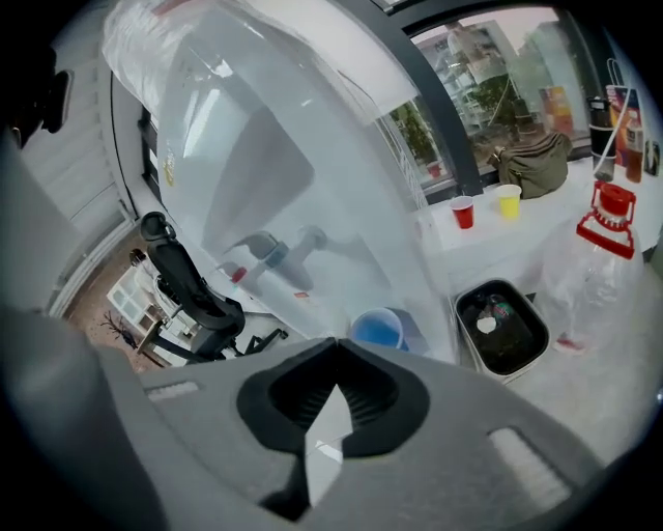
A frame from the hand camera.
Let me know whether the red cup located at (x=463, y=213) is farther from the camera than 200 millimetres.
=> yes
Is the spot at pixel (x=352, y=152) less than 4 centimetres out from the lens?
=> no
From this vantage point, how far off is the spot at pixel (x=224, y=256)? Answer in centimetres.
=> It's about 22.8 centimetres away.
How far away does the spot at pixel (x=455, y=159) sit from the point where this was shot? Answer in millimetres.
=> 392 millimetres from the camera.
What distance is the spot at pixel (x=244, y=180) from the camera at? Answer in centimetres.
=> Its depth is about 10.7 centimetres.
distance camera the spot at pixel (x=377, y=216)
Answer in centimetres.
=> The depth is 8.0 centimetres.
